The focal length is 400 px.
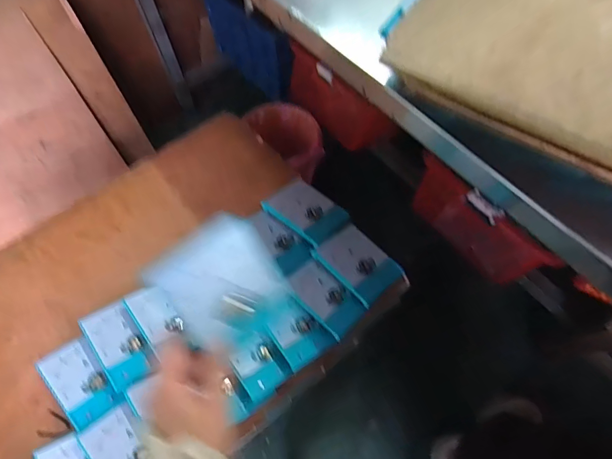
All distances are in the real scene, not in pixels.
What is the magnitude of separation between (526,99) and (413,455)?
0.873 m

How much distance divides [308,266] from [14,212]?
0.877m

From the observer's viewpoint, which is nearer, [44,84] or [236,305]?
[236,305]

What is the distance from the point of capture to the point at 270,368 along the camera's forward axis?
517 mm

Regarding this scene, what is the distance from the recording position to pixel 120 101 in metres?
1.013

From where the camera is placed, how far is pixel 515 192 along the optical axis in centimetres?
34.2

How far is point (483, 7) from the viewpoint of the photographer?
36.3 cm

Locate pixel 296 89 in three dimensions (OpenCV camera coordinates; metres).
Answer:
(-0.026, -0.374, 1.074)

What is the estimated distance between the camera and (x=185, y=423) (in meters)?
0.287

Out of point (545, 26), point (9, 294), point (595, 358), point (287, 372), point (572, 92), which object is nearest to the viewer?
point (572, 92)

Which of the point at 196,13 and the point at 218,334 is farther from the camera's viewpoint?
the point at 196,13

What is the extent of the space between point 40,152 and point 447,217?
0.993m

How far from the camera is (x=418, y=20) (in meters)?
0.362

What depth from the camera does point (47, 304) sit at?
0.590 meters

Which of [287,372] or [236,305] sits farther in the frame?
[287,372]

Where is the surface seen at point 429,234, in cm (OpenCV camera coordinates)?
(29.1, 1.2, 94.7)

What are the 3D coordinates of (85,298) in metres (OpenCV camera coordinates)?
(-0.344, 0.107, 0.600)

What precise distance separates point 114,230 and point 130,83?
658 millimetres

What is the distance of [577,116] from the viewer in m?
0.304

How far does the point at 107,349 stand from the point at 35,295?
0.180 m

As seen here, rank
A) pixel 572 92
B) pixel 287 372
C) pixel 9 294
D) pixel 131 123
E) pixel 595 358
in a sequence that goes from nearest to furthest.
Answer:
1. pixel 572 92
2. pixel 287 372
3. pixel 9 294
4. pixel 595 358
5. pixel 131 123

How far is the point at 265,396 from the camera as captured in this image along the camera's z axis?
0.503m

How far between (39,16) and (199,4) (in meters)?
0.428
